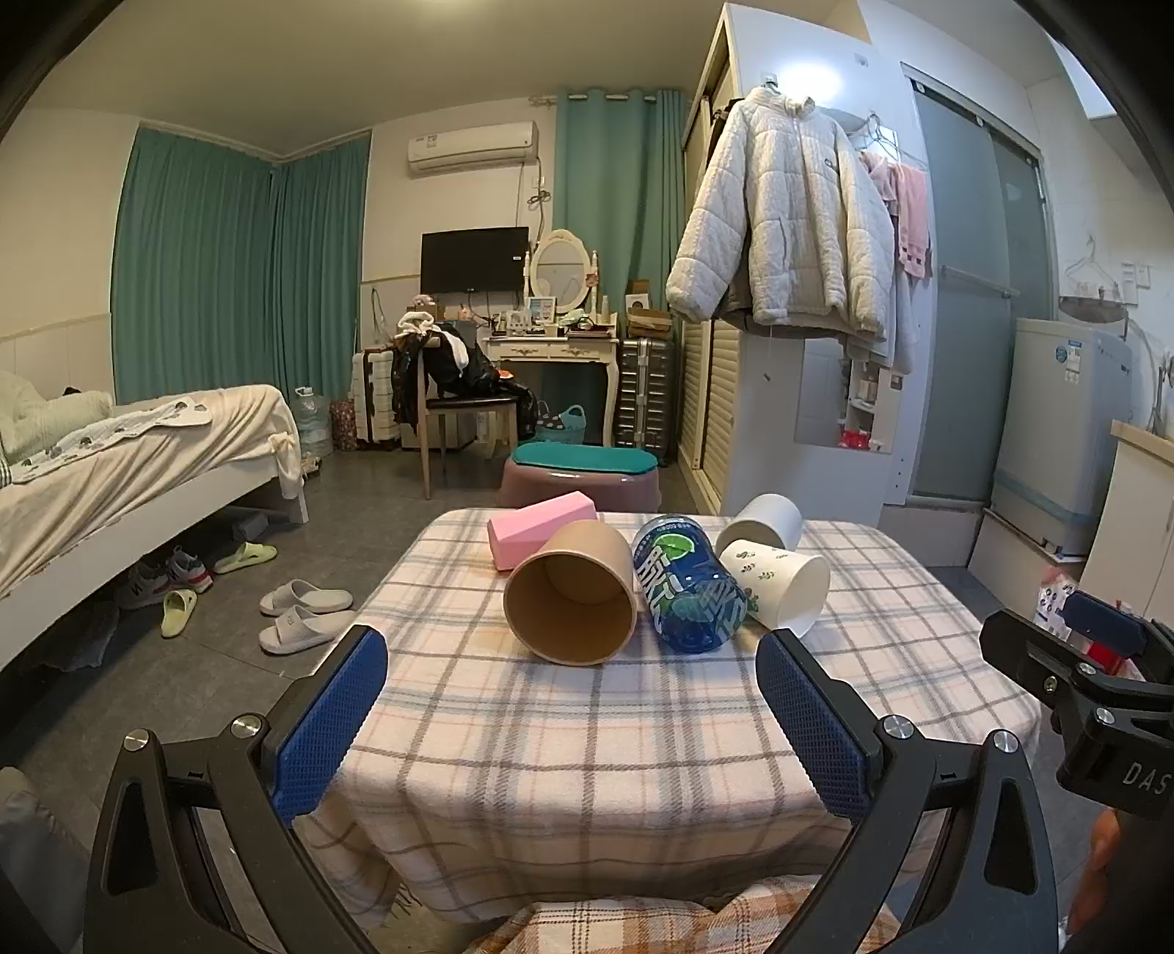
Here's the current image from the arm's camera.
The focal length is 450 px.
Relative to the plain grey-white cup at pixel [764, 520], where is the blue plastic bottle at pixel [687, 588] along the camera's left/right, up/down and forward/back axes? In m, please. 0.093 m to the left, 0.041 m down, 0.082 m back
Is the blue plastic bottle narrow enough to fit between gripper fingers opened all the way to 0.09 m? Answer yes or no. yes
